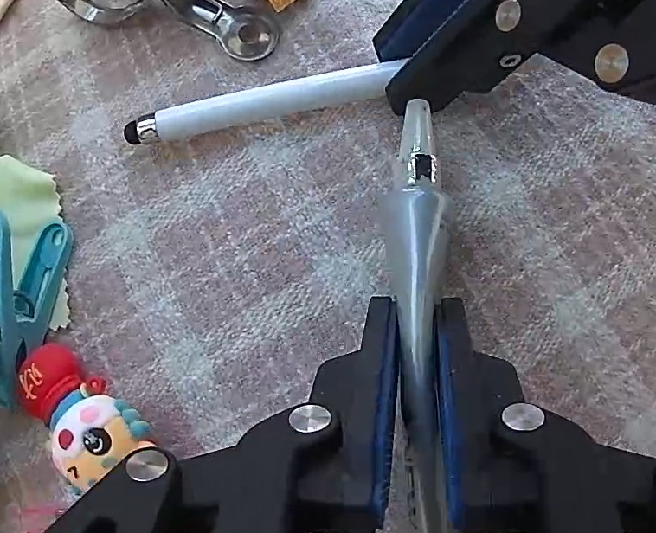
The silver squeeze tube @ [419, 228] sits 11.4 cm from the camera.
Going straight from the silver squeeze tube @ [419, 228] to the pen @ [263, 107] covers 5.8 cm.
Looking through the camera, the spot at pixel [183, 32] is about 15.5 cm away.
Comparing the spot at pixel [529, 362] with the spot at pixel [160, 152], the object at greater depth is the spot at pixel [160, 152].
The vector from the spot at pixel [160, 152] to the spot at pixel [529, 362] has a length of 11.6 cm.
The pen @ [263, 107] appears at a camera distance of 14.1 cm.
